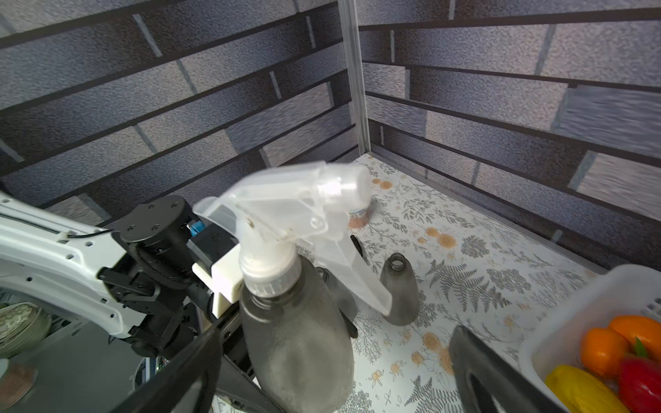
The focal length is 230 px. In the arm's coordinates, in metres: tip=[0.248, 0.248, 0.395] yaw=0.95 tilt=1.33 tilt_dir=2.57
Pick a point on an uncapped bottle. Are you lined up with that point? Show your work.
Uncapped bottle: at (398, 293)
Where the gripper would land if lowered vertically: below the image
Offset right in the image ≈ 0.060 m
Offset up in the image ≈ 0.174 m
Image right, in the arm's axes = (cos(yaw), sin(yaw)) = (cos(0.95), sin(0.95)) = (0.582, 0.813)
Image up, in the arm's axes = (-sin(yaw), cos(yaw)) = (-0.813, 0.582)
Move = offset right × image right + offset up × image up = 0.060 × (0.582, 0.813) + 0.174 × (-0.813, 0.582) = (-0.107, 0.150) m
New position = tip + move = (0.248, 0.248) + (-0.107, 0.150) = (0.141, 0.398) m
Length of the move = √((-0.107)² + 0.150²) = 0.184 m
Lined up (within 0.02 m)? 0.184 ≥ 0.02, so no
